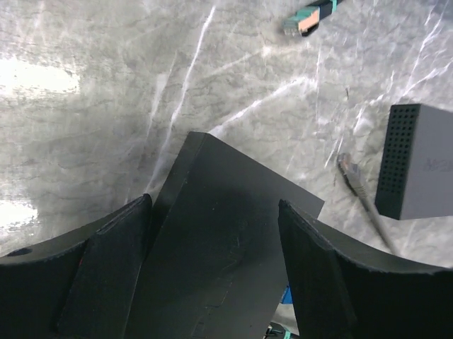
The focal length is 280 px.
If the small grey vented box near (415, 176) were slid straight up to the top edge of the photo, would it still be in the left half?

No

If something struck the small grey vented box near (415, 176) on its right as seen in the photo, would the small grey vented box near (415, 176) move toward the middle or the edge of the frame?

The middle

